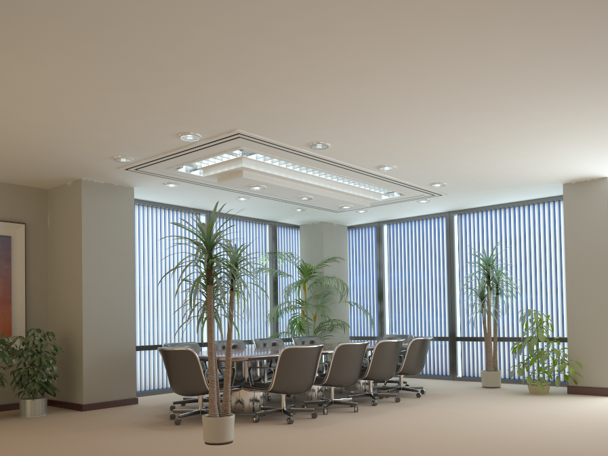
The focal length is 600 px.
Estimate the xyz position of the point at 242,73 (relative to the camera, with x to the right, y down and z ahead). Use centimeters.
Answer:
(-47, -118, 480)

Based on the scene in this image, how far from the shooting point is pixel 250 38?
4.24 metres

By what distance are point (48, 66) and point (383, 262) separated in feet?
26.8

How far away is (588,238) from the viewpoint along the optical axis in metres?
8.50

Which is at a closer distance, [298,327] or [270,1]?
[270,1]

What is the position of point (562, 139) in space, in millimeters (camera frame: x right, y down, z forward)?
(2800, -951, 6654)

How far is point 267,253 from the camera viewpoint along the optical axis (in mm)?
11562

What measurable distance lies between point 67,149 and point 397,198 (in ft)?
16.7

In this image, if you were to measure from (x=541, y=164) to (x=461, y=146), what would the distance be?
1496 millimetres

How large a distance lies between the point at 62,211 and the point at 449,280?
6.53 meters

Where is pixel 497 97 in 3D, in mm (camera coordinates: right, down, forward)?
(1686, -1123, 5403)

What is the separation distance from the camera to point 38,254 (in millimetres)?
8338

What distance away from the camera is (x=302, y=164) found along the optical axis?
748 cm

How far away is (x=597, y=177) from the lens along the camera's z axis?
8.45 m

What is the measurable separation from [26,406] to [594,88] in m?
7.02

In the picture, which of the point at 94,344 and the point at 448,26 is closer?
the point at 448,26

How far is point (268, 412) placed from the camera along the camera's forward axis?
6.53 m

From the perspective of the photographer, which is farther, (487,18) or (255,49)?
(255,49)

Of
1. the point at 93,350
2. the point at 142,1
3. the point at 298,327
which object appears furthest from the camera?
the point at 298,327

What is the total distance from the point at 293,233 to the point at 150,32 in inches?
323

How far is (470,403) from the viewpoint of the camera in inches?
299

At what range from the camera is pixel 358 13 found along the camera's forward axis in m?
3.94

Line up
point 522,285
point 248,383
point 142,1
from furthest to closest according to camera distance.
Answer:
point 522,285 > point 248,383 > point 142,1
